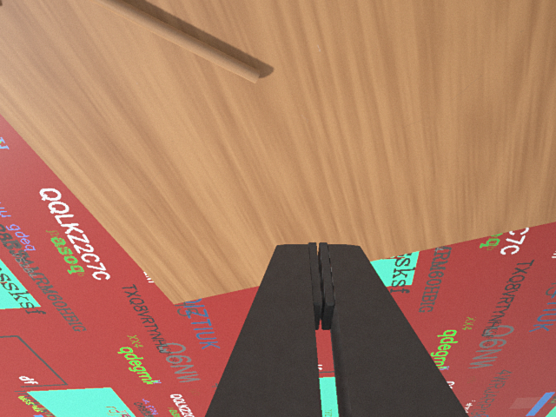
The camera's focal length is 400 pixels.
Between the surface at [34, 206] and the surface at [294, 107], the one closer to the camera is the surface at [294, 107].
Between the surface at [315, 194] and the surface at [203, 318], the one closer to the camera is the surface at [315, 194].
Between the surface at [361, 86] and the surface at [49, 398], the one closer to the camera is the surface at [361, 86].
In camera coordinates, the surface at [125, 133] has a depth of 7 in.
The 3D distance between the surface at [34, 206] and the surface at [203, 318] comes to 6 in.
The surface at [315, 194] and the surface at [294, 107] are 2 in apart.
Going straight from the surface at [125, 133] to the surface at [49, 398] covers 14 in.
